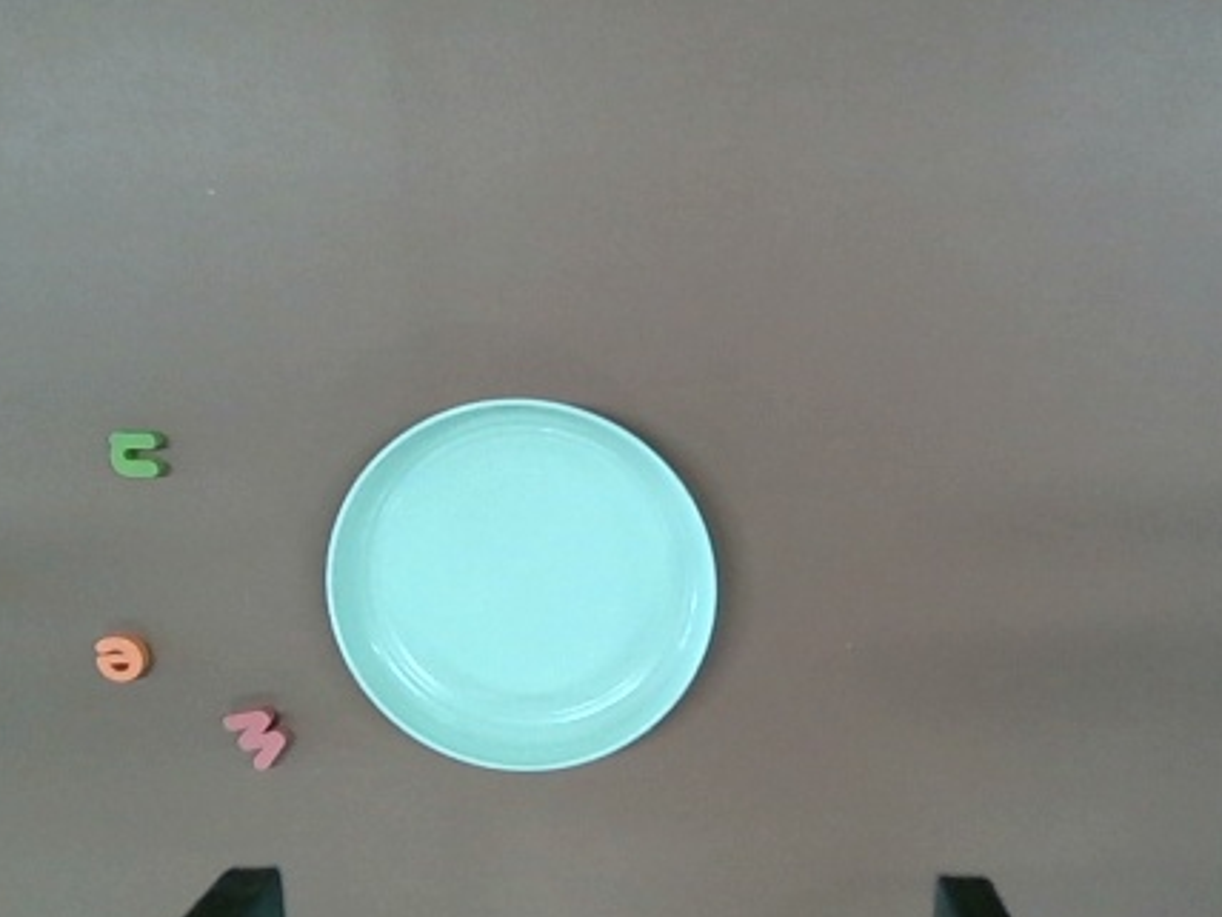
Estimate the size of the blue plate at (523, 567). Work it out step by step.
Real size ≈ 19.9 cm
Opposite edges: (326, 585), (715, 585)
Apparent size = 715 − 326 = 389 px
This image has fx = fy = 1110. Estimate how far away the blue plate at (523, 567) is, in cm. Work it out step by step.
Distance = focal length × real size / apparent size = 1110 × 19.9 / 389 = 56.8 cm
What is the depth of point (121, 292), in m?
0.56
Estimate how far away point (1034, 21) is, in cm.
52.8
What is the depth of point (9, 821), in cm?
62.2
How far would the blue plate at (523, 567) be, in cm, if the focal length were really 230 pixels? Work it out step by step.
Distance = focal length × real size / apparent size = 230 × 19.9 / 389 = 11.8 cm
